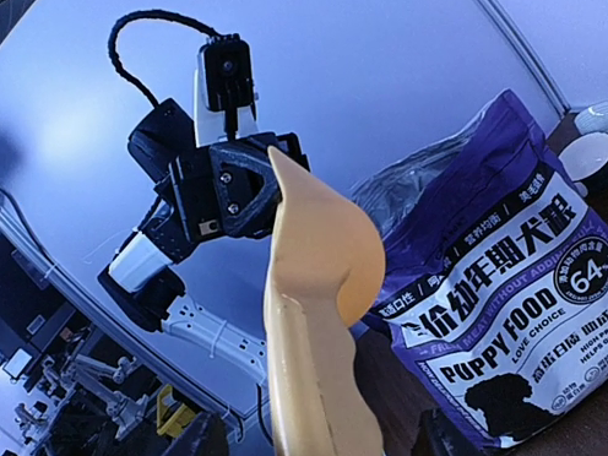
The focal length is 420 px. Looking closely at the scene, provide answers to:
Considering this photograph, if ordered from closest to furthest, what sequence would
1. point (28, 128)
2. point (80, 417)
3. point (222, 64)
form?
point (222, 64) < point (28, 128) < point (80, 417)

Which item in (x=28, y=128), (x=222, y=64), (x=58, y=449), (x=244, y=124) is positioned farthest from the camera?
(x=58, y=449)

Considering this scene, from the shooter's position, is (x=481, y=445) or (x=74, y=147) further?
(x=74, y=147)

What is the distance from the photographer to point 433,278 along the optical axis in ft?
1.057

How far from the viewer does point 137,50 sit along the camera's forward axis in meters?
0.666

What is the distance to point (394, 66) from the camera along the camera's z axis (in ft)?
2.399

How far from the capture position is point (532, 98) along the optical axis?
77.7 centimetres

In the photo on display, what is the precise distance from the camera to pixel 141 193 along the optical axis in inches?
28.54

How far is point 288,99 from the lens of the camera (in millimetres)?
722

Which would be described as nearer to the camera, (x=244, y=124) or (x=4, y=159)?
(x=244, y=124)

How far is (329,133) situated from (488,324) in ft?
1.681

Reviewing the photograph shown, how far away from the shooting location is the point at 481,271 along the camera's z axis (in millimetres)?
319

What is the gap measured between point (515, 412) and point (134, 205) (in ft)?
2.239

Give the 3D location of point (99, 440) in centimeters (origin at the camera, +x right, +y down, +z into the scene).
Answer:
(-199.3, 209.3, 338.0)

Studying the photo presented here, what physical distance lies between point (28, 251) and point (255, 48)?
593 mm

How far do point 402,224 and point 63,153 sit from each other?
67.4 cm

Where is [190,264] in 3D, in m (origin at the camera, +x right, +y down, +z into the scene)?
(-0.214, 0.069, 0.766)

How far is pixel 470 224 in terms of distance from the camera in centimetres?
30.6

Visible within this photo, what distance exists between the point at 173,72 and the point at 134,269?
14.54 inches

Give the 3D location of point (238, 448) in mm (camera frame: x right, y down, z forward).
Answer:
(-138, 461, 783)

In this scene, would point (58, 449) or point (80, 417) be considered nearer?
point (58, 449)

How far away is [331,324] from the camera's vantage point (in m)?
0.116

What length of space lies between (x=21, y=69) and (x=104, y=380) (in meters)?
1.060
